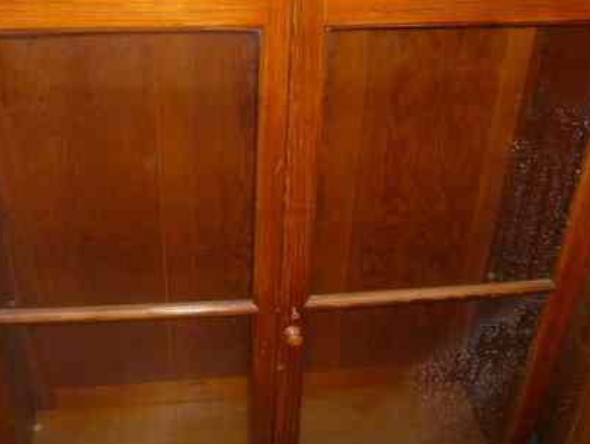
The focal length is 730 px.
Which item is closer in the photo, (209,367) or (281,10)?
(281,10)

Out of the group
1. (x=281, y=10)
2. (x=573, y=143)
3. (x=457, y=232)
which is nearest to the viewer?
(x=281, y=10)

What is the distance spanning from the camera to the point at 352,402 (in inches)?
69.0

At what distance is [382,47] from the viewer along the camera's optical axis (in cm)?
133

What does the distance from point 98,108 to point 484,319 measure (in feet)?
2.97

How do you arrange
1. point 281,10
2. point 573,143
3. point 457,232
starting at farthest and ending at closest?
point 457,232 > point 573,143 > point 281,10

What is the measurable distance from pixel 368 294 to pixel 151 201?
0.47 metres

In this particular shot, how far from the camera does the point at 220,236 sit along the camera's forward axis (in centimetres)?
153

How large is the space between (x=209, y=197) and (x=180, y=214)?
0.07 m

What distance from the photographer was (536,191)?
56.3 inches

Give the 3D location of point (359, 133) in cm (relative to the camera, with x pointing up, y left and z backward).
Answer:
(17, -12, -142)

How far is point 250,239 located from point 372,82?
367 millimetres

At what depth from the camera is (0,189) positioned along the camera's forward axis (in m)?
1.34

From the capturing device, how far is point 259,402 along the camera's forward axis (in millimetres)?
1406

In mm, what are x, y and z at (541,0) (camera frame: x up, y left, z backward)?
(319, -354, -1083)

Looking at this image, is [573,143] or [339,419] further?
[339,419]

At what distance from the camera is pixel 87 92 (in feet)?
4.23

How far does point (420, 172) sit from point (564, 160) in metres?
0.29

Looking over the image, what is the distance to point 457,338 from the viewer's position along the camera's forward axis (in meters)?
1.68

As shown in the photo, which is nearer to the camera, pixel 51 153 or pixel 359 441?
pixel 51 153

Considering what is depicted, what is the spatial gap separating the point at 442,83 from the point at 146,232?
2.16ft

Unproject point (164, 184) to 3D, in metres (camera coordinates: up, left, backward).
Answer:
(0.08, 0.26, -1.45)

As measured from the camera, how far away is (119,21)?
3.25 ft
